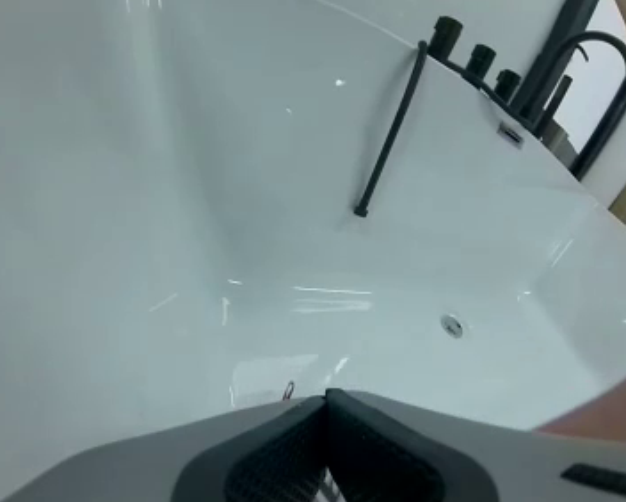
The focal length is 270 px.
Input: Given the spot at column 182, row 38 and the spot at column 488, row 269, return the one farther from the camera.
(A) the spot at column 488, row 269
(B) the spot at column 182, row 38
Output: A
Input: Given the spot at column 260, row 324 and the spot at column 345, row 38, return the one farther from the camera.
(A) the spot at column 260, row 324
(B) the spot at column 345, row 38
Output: A
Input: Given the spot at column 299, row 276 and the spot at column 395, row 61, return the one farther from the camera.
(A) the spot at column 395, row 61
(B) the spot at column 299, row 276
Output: B
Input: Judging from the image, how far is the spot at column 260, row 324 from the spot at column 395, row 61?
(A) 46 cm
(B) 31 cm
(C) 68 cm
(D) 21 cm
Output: A
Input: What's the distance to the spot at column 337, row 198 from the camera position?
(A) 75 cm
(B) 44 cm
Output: B
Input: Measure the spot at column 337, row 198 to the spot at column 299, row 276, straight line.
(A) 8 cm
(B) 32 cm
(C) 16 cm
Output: C
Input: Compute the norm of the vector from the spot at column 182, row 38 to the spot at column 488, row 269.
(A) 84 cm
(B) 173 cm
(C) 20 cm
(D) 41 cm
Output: A
